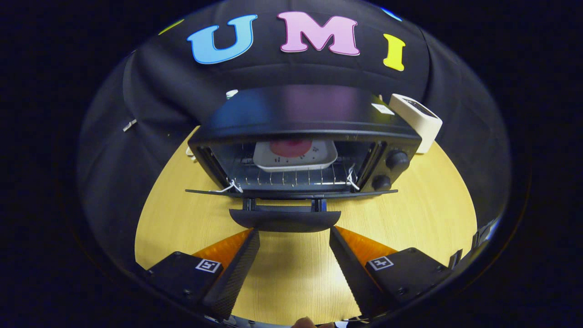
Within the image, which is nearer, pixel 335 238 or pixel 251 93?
pixel 335 238

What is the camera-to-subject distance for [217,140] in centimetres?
16.3

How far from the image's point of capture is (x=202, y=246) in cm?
22.1

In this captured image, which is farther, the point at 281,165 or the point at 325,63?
the point at 325,63

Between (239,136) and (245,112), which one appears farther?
(245,112)

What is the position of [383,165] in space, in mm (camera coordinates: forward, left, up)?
(183, -123, 8)

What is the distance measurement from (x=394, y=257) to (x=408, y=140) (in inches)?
6.32

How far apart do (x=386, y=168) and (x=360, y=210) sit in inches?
5.30

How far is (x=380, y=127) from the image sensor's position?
15.7 cm

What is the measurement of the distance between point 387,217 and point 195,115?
37.02 inches

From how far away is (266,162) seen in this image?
0.266 metres

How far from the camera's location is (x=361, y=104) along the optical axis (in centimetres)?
20.8

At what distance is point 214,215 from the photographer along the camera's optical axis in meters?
0.274

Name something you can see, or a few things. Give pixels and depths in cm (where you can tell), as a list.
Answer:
- pale yellow worktop [410,219]: 24.3 cm
- white tray [296,156]: 27.4 cm
- wire rack [292,177]
- black toaster oven [310,123]: 16.5 cm

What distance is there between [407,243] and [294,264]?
0.776 feet

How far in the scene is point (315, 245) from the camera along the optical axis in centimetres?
23.6

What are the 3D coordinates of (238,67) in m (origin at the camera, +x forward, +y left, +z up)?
(0.481, 0.259, 0.531)

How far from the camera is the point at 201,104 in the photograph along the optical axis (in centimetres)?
58.9
